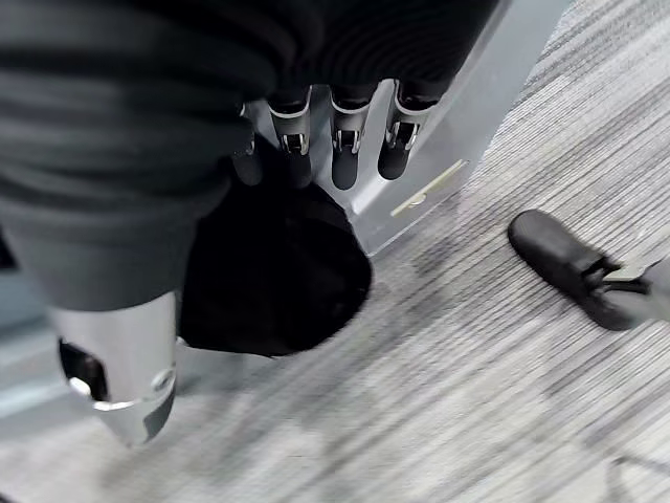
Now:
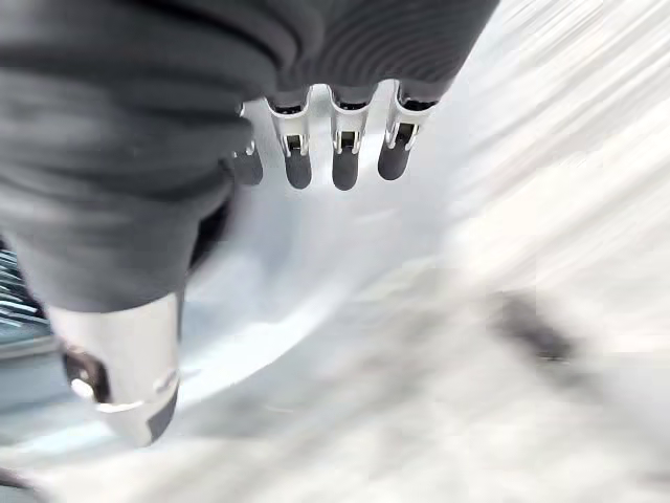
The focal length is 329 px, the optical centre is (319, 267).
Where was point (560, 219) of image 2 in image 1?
[557, 149]
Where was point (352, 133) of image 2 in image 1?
on the gripper
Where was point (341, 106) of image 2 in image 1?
on the gripper
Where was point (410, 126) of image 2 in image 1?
on the gripper
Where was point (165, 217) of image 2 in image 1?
on the gripper
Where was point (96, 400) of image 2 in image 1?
on the gripper
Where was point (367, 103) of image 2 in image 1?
on the gripper
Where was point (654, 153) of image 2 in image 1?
[644, 92]
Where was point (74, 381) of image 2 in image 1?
on the gripper
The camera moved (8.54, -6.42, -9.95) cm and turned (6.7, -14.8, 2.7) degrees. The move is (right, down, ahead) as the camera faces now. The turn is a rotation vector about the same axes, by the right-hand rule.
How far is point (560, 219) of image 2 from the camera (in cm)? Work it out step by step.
In image 1: (557, 149)
Lens distortion: small
Corrected for the turn = (557, 149) rotated by (-6.7, 14.8, -2.7) degrees = (697, 150)
Shift in x = 697 - 560 = 137 px
Pixels from centre = 697 - 319 = 378 px
Depth = (focal length · move right - pixels from centre · move ahead) / shift = (329 · 8.54 - 378 · (-9.95)) / 137 = (2809.66 - (-3761.1)) / 137 = 6570.76 / 137 = 48.0 cm
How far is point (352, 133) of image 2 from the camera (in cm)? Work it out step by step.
In image 1: it moves with the camera, so can't triangulate
Depth by eye ≈ 14.0 cm
